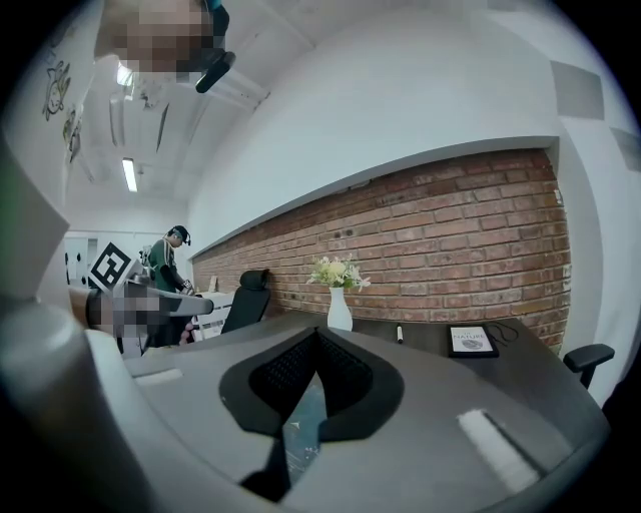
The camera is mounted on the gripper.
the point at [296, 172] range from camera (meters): 0.807
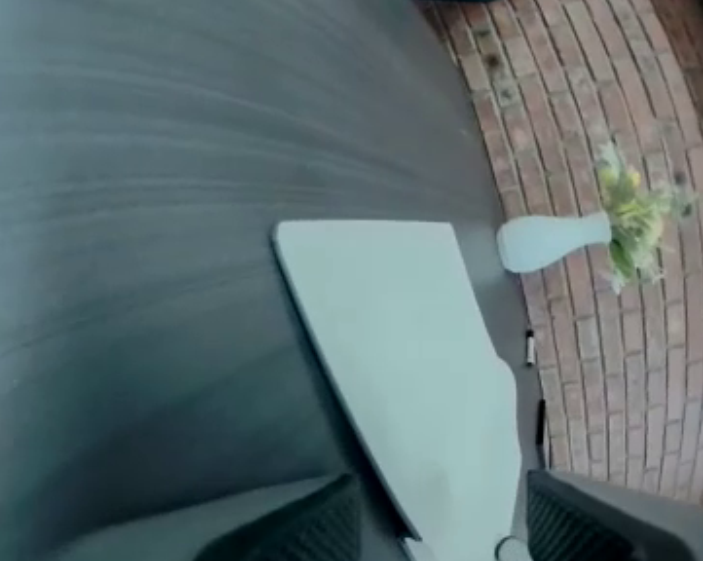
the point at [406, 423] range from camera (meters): 0.133
